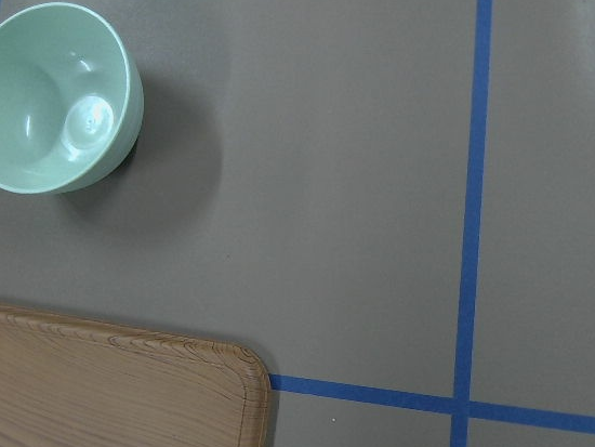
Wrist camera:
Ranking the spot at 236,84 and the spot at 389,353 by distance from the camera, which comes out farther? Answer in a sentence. Between the spot at 236,84 and the spot at 389,353, the greater distance from the camera belongs to the spot at 236,84.
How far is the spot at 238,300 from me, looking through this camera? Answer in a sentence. The picture puts the spot at 238,300 at a depth of 0.352 meters.
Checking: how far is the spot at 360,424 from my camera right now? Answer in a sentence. From where the picture was taken, the spot at 360,424 is about 0.322 meters away.
